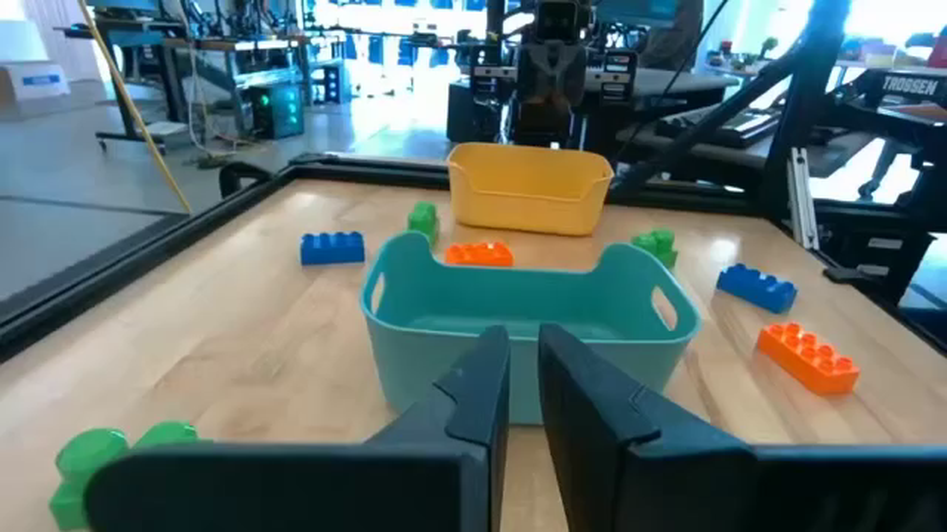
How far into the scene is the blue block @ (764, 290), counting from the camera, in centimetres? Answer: Approximately 45.9 cm.
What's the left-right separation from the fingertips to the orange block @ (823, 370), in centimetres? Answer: Approximately 24.1 cm right.
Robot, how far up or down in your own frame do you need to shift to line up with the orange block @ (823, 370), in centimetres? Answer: Around 13.1 cm down, I think.
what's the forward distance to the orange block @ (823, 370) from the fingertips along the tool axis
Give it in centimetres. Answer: The orange block @ (823, 370) is 20.5 cm ahead.
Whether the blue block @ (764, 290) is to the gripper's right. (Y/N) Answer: Y.
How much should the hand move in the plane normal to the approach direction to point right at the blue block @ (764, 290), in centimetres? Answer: Move the gripper 26.5 cm right and 11.9 cm down.
